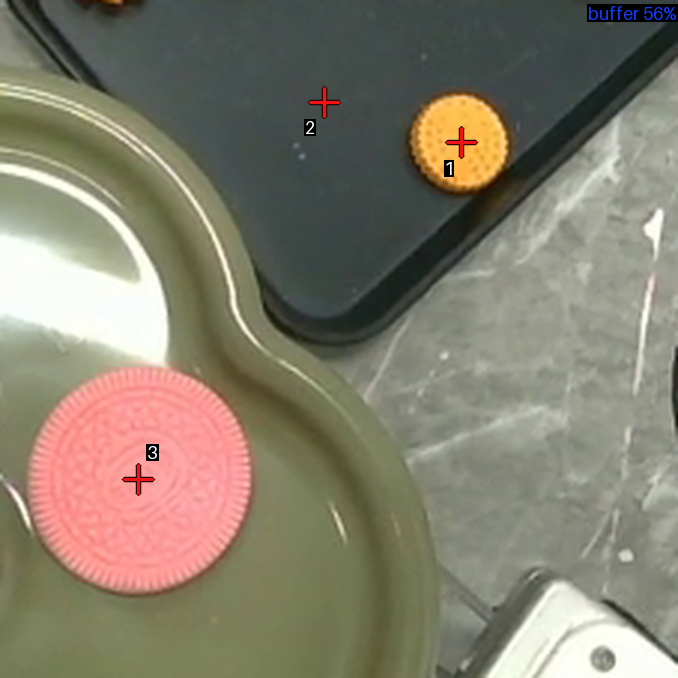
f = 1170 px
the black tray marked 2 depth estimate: 55.7 centimetres
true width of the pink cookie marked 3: 4.3 centimetres
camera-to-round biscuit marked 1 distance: 56.2 centimetres
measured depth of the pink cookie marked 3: 23.6 centimetres
